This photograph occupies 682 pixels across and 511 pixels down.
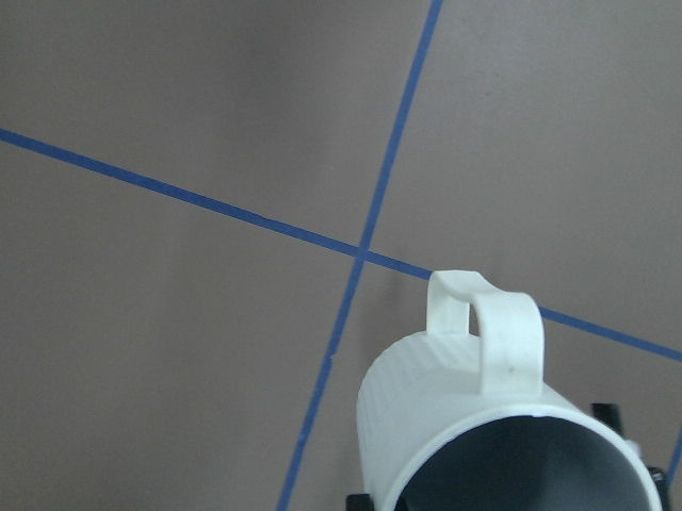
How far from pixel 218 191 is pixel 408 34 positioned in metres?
0.231

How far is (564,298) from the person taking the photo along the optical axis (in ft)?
1.649

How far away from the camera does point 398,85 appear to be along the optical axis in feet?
1.539

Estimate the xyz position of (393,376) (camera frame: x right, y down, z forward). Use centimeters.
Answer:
(2.0, 4.6, 19.4)

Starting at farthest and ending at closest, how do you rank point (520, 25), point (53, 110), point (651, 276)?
point (651, 276)
point (520, 25)
point (53, 110)

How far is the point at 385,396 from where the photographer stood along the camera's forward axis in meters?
0.188

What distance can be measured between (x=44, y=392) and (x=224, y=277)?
188mm

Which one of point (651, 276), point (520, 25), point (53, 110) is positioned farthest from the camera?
point (651, 276)

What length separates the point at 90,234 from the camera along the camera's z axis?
439 millimetres

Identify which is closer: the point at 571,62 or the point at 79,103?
the point at 79,103

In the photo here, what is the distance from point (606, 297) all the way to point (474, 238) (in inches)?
6.12

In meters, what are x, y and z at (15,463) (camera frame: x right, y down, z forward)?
(-0.291, 0.184, 0.440)

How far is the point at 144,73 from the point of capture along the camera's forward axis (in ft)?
1.438

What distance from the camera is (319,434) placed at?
47.6 cm

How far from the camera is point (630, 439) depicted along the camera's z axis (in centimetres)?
52.1

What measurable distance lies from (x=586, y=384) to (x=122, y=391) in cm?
45.6

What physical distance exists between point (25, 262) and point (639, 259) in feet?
1.939

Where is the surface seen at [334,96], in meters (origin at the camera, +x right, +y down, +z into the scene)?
(-0.007, -0.151, 0.461)

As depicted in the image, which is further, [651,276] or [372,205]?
[651,276]

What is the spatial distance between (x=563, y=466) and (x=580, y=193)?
1.198ft

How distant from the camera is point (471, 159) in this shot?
482 mm

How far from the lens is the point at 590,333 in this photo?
0.509m

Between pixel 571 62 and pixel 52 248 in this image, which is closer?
pixel 52 248
